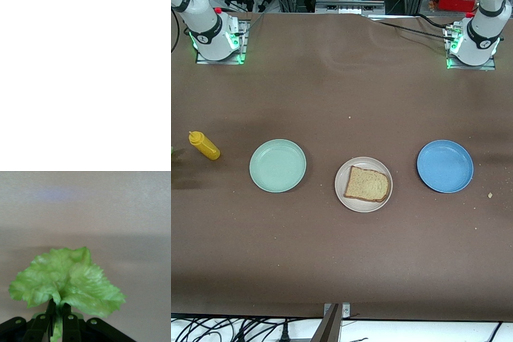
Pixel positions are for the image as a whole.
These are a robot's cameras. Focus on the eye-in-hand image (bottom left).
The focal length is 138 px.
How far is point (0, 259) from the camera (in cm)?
15.5
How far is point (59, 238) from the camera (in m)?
0.15
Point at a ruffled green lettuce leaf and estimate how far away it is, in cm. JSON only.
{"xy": [67, 283], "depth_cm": 13.8}
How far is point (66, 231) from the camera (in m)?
0.15
